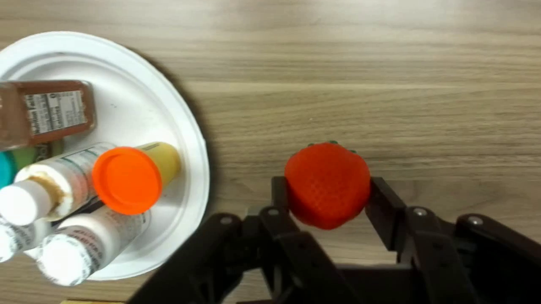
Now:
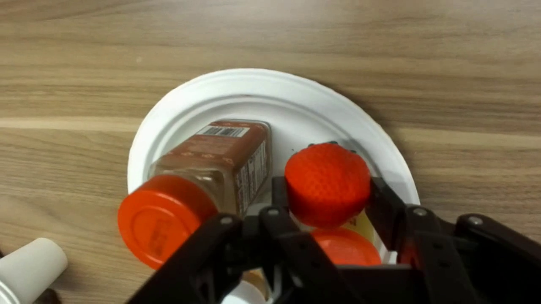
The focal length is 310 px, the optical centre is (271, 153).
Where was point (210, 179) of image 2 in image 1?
out of view
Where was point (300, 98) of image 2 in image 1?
[101, 53]
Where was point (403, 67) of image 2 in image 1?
[182, 34]
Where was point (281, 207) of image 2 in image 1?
on the gripper
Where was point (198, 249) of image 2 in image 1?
on the gripper
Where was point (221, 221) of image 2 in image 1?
on the gripper
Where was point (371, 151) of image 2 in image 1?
[159, 94]
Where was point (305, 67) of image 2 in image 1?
[113, 35]
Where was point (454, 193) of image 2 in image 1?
[235, 132]
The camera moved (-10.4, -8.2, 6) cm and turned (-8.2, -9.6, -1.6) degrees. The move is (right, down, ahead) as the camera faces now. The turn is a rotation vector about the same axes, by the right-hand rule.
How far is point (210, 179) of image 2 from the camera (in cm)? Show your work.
Same point in image 1: out of view, so can't triangulate
Depth ≈ 14.2 cm
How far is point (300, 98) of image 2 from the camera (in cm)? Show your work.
Same point in image 1: (101, 53)
Lens distortion: small
With the camera's turn undone = (101, 53) rotated by (8.2, 9.6, 1.6) degrees = (159, 7)
Parallax in x = 159 - 300 = -141 px
Pixels from centre = 159 - 271 = -112 px
Depth = (focal length × move right - pixels from centre × move ahead) / parallax = (310 × (-10.4) - (-112) × 6) / (-141) = (-3224 - (-672)) / (-141) = -2552 / (-141) = 18.1 cm
